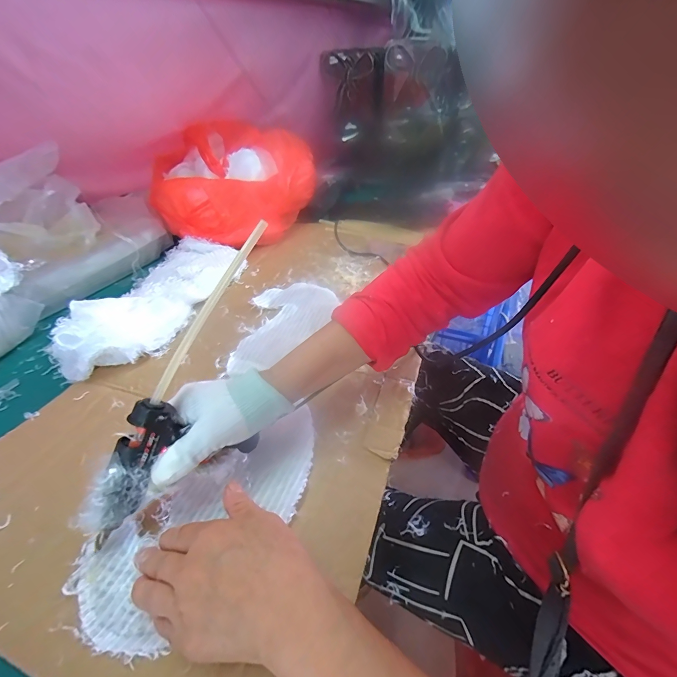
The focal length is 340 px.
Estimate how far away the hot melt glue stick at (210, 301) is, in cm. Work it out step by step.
Endpoints: (262, 220), (150, 402)
Real size ≈ 16.6 cm
Size in pixels = √((262 − 150)² + (402 − 220)²) = 214 px
Depth = focal length × real size / size in pixels = 340 × 16.6 / 214 = 26.4 cm
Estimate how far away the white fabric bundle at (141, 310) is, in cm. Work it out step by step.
Endpoints: (51, 357), (237, 252)
Real size ≈ 35.2 cm
Size in pixels = √((237 − 51)² + (357 − 252)²) = 214 px
Depth = focal length × real size / size in pixels = 340 × 35.2 / 214 = 55.9 cm
